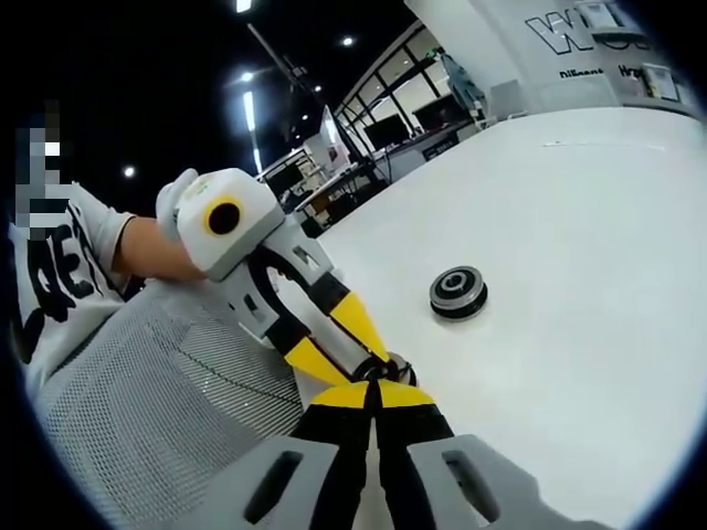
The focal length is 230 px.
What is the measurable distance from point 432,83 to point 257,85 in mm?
2536

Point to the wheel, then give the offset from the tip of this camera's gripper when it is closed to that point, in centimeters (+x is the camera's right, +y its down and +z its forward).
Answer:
(396, 367), offset (1.6, -0.4, 0.6)

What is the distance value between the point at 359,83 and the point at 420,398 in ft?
16.385

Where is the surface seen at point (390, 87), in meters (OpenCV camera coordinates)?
(0.477, -3.246, 3.203)

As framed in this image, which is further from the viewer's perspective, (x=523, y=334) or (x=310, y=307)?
(x=310, y=307)

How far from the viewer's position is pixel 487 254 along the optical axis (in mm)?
192

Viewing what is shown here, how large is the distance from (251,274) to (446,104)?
302.6 centimetres

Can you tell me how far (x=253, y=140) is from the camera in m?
3.415

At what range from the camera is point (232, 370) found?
18.7 cm

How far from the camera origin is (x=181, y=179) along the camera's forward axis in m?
0.128

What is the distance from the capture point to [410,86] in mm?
2948

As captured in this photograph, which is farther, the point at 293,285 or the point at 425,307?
the point at 293,285

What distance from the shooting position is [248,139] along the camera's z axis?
3.384 m

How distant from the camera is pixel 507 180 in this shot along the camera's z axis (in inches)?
11.33

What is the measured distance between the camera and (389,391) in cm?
9.0

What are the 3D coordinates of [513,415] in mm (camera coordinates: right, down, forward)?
(73, 71, 80)

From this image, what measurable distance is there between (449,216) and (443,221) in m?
0.011

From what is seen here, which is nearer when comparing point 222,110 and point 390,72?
point 222,110
